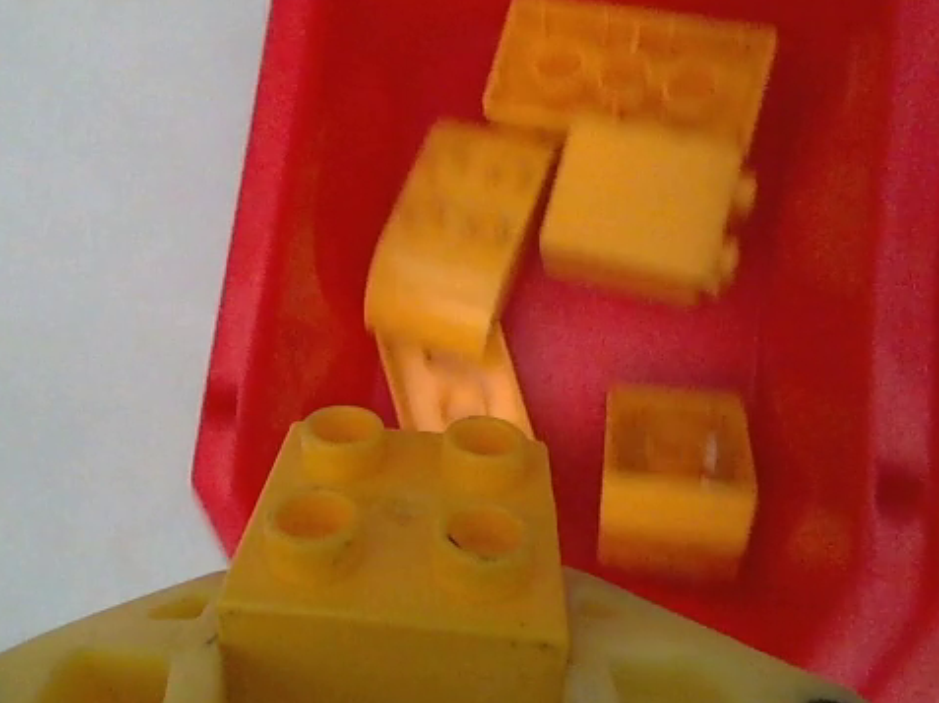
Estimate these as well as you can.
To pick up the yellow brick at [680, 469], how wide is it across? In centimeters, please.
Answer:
3.1 cm
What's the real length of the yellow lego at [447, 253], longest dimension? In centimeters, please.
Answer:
5.6 cm
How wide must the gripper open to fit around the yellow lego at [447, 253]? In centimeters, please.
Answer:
3.2 cm
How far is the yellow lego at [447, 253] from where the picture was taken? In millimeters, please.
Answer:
181 mm
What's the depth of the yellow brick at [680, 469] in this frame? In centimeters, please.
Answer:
16.8 cm
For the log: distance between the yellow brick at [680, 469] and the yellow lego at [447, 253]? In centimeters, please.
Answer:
7.1 cm
